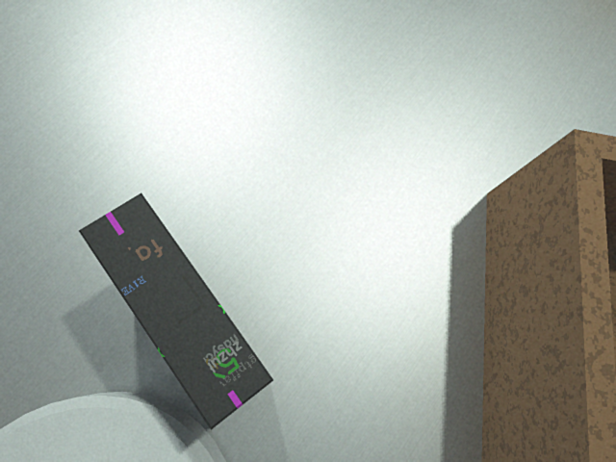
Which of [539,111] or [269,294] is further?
[539,111]

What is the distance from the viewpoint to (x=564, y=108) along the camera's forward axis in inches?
11.14

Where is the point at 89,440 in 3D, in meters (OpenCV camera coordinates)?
(-0.083, 0.080, 0.172)

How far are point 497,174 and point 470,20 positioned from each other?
109 millimetres

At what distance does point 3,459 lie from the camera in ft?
0.547

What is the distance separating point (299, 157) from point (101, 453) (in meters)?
0.168

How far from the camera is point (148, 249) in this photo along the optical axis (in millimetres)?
157

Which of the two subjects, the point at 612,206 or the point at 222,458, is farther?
the point at 612,206

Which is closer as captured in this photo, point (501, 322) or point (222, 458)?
point (222, 458)

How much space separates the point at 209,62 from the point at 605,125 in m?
0.248

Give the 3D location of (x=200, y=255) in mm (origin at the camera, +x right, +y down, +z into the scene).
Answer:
(-55, 13, 231)

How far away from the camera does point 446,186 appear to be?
0.258 m

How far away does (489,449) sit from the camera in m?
0.213

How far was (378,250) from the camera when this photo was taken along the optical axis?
0.797 feet

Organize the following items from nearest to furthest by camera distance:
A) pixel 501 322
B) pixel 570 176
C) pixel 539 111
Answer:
pixel 570 176 < pixel 501 322 < pixel 539 111

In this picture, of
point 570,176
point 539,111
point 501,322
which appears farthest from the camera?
point 539,111

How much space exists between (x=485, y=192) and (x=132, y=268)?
19.7 cm

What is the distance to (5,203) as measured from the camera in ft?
0.748

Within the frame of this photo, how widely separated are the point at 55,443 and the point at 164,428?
0.131 ft

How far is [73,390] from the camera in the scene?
20.7 cm

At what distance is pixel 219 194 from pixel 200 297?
9.8cm

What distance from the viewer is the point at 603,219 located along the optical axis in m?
0.178

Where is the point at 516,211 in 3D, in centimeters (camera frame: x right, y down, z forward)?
(10.4, -1.0, 22.4)
